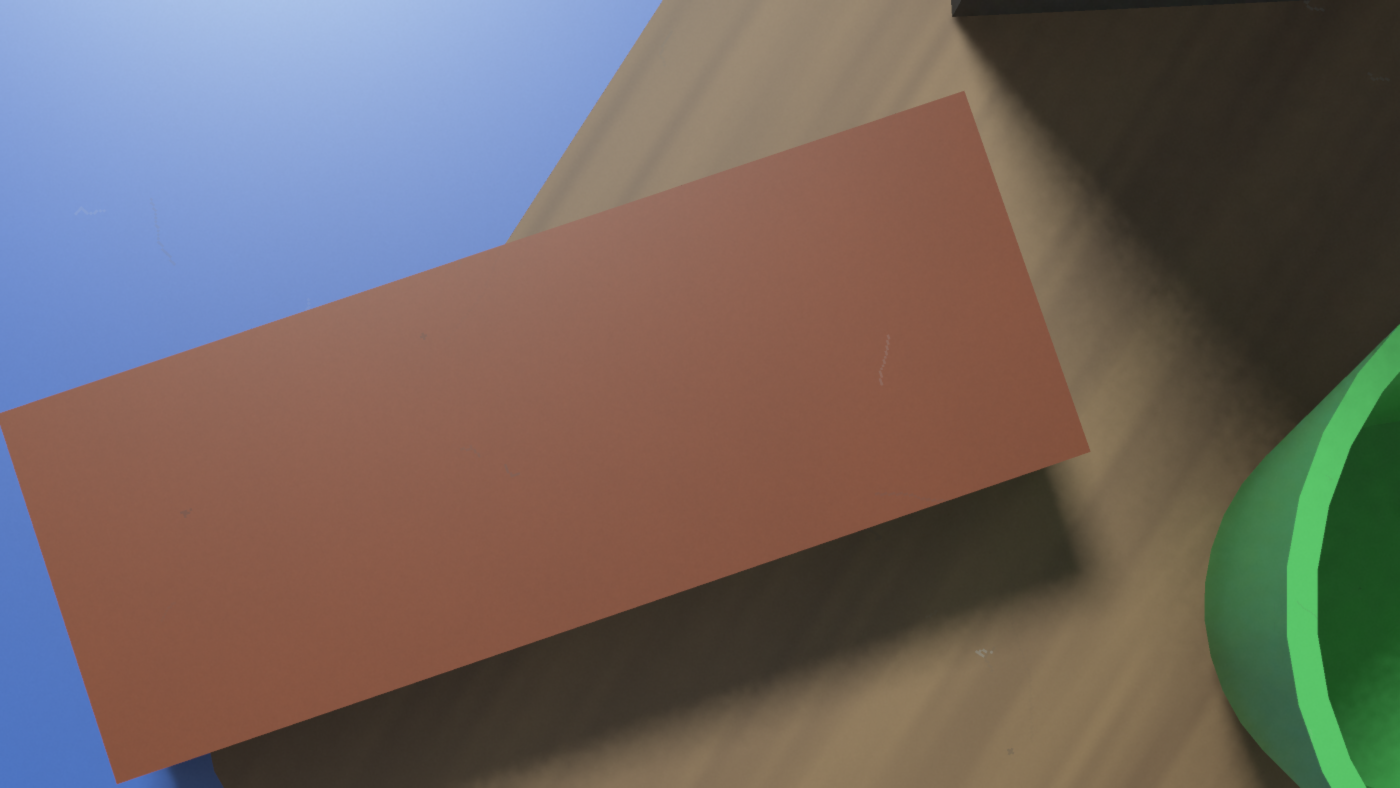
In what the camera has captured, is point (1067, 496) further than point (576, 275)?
Yes

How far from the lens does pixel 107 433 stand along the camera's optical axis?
329 mm

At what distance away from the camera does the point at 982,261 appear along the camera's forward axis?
333 mm

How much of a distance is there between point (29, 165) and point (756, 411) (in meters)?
0.106

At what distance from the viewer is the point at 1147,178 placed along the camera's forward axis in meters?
0.370

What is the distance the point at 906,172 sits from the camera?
33.4 centimetres

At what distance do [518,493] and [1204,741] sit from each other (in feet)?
0.329

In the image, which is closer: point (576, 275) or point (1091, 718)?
point (576, 275)

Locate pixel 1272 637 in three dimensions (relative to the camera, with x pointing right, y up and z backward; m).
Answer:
(0.058, -0.025, -0.285)

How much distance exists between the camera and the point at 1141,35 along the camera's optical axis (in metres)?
0.372

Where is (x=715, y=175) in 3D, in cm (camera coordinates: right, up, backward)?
(0.2, 2.6, -33.3)

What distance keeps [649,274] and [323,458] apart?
0.145 ft

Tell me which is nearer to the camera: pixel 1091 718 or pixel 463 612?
pixel 463 612

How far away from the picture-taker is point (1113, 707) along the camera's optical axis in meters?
0.365

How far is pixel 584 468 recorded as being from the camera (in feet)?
1.082

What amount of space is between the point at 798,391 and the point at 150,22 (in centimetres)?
10.4

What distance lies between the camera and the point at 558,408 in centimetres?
33.0

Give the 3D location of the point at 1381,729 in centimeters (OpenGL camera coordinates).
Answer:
(8.8, -4.4, -36.2)

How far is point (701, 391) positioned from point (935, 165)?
39mm

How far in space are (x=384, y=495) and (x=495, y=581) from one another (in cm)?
1.7

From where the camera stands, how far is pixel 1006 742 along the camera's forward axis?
1.196 ft
